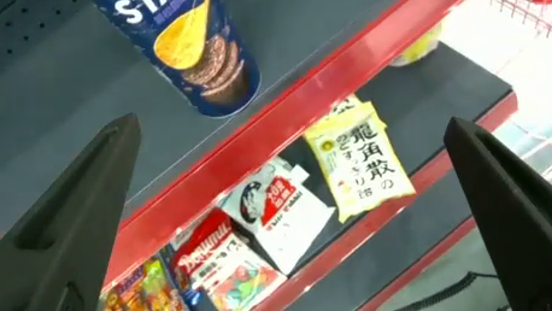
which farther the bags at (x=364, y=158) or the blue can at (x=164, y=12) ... bags
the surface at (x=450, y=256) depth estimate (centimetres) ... 105
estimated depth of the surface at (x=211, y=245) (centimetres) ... 67
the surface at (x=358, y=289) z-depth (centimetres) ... 99
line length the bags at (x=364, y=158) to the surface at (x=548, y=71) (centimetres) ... 88
